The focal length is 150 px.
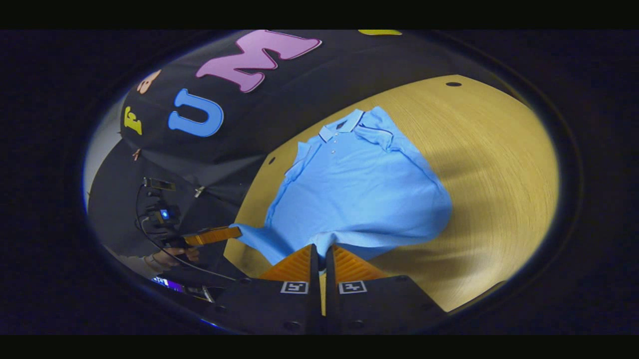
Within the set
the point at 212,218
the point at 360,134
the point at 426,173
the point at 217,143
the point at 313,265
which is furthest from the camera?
the point at 212,218

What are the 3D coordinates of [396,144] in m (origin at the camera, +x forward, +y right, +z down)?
(0.258, 0.153, -0.106)

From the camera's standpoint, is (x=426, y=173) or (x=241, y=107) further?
(x=241, y=107)

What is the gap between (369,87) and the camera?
400 millimetres

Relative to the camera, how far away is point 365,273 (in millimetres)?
85

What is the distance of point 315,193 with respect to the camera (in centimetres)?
36.1

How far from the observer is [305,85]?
1.280 ft

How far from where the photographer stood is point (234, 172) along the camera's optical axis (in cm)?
73.1

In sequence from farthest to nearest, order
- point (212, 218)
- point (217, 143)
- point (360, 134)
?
1. point (212, 218)
2. point (217, 143)
3. point (360, 134)

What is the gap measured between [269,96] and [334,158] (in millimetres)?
380

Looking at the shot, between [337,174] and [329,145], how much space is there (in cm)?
13.8

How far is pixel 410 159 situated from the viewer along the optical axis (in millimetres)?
228

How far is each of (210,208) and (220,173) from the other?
315mm

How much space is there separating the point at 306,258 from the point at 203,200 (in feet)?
3.159

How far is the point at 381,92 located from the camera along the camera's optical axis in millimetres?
412

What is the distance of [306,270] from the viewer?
0.305 feet

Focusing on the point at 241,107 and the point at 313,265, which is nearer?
the point at 313,265

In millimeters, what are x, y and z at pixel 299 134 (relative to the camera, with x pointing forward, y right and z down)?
(667, -97, -305)

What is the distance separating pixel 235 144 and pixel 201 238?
1.880 feet

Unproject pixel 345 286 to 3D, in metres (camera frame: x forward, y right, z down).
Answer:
(0.066, 0.014, 0.060)

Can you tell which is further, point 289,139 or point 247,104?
point 289,139

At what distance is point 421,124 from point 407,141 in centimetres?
7.1

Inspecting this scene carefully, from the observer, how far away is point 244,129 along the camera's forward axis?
22.35 inches
